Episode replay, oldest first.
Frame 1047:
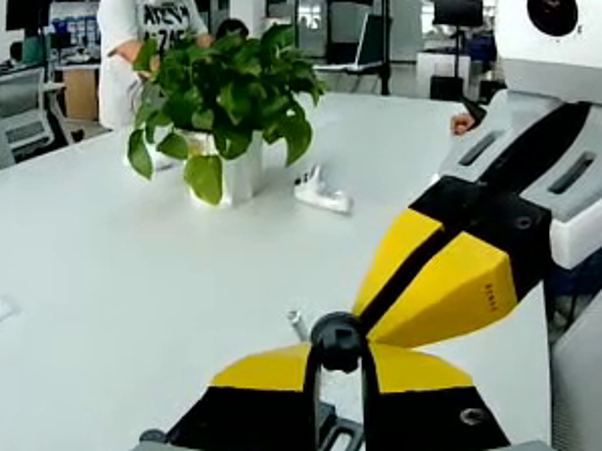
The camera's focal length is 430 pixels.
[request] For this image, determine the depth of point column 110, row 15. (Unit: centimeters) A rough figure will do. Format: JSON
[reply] {"estimate_cm": 136}
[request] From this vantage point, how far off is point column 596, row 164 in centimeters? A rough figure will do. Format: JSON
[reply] {"estimate_cm": 12}
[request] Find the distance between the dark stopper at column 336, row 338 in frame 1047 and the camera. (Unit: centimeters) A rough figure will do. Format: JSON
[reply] {"estimate_cm": 12}
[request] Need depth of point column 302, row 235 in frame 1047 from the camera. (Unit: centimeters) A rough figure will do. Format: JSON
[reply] {"estimate_cm": 63}
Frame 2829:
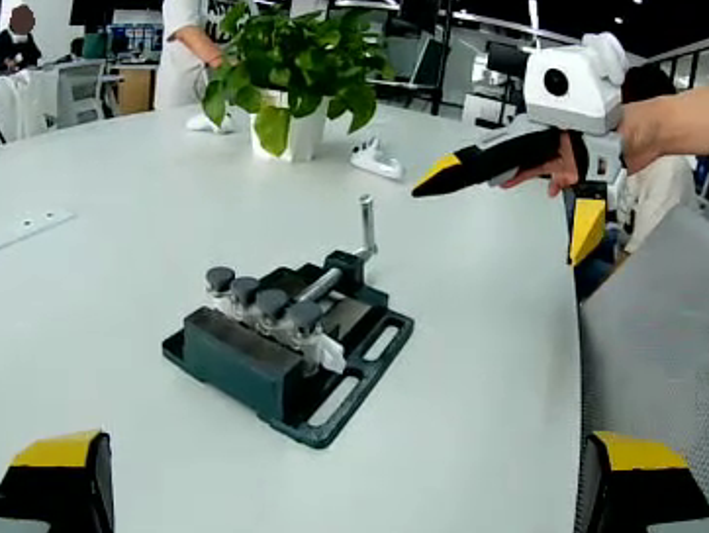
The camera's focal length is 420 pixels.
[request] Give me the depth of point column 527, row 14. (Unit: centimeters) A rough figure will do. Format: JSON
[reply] {"estimate_cm": 467}
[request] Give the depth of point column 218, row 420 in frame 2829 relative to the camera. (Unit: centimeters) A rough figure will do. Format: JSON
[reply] {"estimate_cm": 23}
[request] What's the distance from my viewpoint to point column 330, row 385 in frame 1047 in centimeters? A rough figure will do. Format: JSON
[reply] {"estimate_cm": 37}
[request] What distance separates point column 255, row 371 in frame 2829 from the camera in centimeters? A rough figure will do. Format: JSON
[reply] {"estimate_cm": 22}
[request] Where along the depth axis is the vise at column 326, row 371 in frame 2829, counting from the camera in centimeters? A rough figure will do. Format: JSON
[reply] {"estimate_cm": 26}
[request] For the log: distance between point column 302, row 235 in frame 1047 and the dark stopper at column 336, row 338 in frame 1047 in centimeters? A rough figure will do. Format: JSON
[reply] {"estimate_cm": 51}
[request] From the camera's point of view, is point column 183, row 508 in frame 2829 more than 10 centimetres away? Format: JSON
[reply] {"estimate": true}
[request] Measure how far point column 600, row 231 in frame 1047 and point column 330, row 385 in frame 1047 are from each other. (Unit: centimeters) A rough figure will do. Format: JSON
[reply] {"estimate_cm": 30}
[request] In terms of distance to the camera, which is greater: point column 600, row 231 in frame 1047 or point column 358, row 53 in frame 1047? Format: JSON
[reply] {"estimate": "point column 358, row 53 in frame 1047"}
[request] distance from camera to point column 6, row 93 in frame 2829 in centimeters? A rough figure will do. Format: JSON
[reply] {"estimate_cm": 71}
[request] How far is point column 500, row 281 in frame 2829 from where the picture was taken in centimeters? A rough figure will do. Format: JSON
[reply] {"estimate_cm": 44}
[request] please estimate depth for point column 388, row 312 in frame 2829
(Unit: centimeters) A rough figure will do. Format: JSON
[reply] {"estimate_cm": 35}
